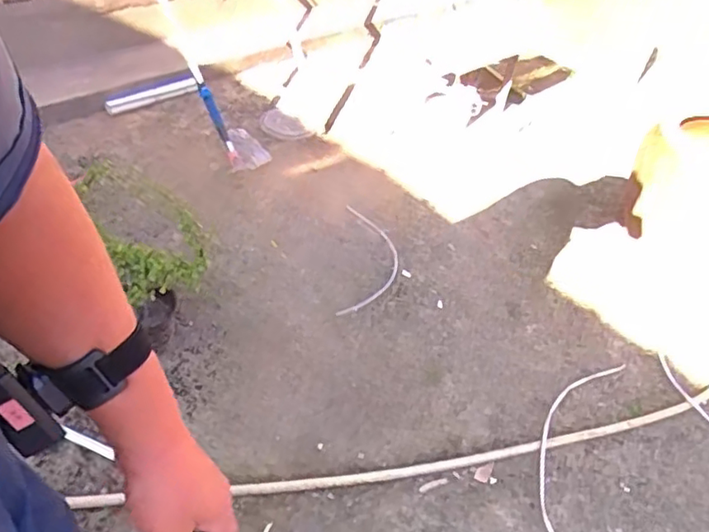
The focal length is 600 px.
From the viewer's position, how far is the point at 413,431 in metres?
1.41

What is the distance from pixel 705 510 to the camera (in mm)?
1275

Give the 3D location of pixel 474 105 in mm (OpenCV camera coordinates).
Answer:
(475, -634, 2370)

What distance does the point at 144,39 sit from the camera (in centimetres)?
235.6

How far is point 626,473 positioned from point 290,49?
225.5cm

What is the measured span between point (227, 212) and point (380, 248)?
1.699 feet

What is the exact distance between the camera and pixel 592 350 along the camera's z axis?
1.57 m

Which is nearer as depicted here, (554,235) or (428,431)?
(428,431)

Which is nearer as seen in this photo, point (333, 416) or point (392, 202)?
point (333, 416)

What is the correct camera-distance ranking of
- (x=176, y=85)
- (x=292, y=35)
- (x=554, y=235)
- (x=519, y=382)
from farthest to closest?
(x=292, y=35) → (x=176, y=85) → (x=554, y=235) → (x=519, y=382)

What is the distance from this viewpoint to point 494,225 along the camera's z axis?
1953 mm

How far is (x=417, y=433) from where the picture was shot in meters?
1.40

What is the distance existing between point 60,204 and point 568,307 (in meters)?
1.51

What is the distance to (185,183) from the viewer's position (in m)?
2.10

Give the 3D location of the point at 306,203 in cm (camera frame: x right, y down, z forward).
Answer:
(-16.0, -21.1, 203.6)

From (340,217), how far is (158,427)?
4.971ft

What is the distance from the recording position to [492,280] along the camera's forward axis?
5.775 ft

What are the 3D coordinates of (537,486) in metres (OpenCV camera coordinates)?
(0.398, 0.478, 1.305)

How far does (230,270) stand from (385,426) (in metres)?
0.67

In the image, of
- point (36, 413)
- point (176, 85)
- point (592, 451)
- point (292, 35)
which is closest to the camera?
point (36, 413)

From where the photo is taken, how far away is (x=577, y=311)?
1.66 m

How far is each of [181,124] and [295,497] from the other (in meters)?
1.62

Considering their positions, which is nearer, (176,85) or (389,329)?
(389,329)
